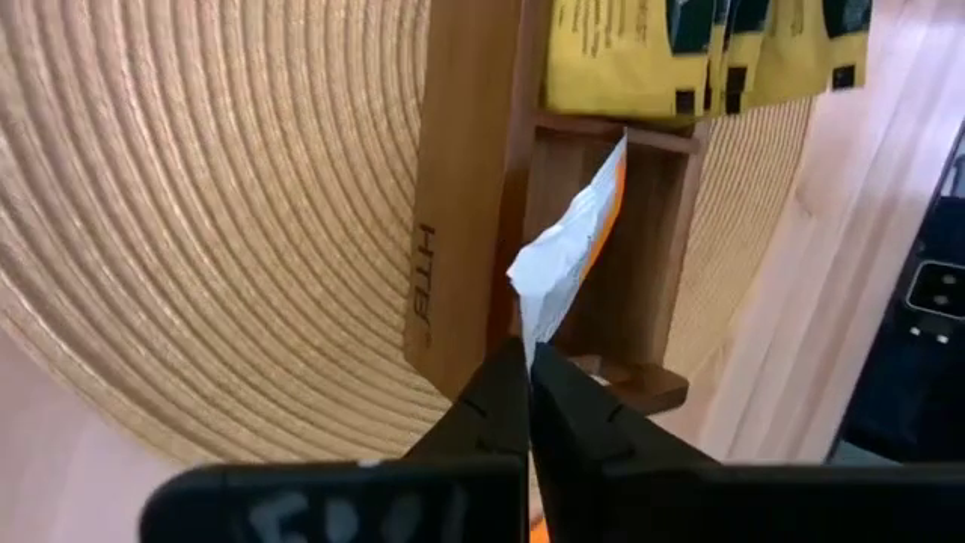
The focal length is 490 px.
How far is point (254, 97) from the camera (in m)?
0.129
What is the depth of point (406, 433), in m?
0.184
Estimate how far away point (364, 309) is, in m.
0.161
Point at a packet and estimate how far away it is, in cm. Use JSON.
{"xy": [628, 44], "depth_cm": 10.2}
